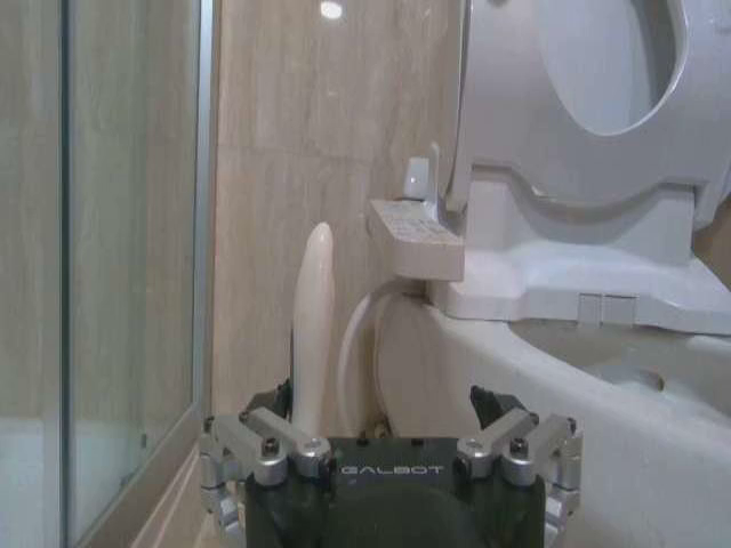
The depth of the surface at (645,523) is 21.2 cm.
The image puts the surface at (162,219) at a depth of 60.1 cm.
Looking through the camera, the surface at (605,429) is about 23.3 cm away.
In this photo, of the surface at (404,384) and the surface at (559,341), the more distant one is the surface at (404,384).
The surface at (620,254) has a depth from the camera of 50.0 cm.
